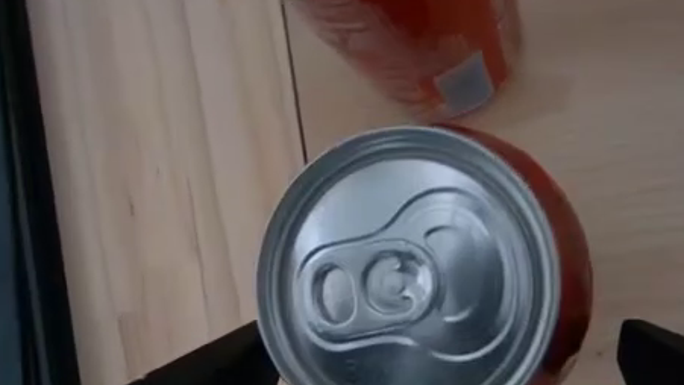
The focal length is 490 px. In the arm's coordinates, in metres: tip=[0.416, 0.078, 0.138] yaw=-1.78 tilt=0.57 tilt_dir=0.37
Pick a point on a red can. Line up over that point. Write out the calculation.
Red can: pixel (425, 284)
Where the gripper would land: (458, 343)
Gap right in the picture ≈ 0.001 m
Gap up in the picture ≈ 0.011 m
Picture right, in the arm's axes = (cos(yaw), sin(yaw)) = (cos(-1.78), sin(-1.78)) = (-0.208, -0.978)
Picture up, in the arm's axes = (-sin(yaw), cos(yaw)) = (0.978, -0.208)
Move = gap right × picture right + gap up × picture up = 0.001 × (-0.208, -0.978) + 0.011 × (0.978, -0.208) = (0.011, -0.003) m
Target = tip + move = (0.416, 0.078) + (0.011, -0.003) = (0.427, 0.075) m
Length of the move = √(0.011² + (-0.003)²) = 0.011 m
Lined up already (within 0.02 m)? 0.011 < 0.02, so yes
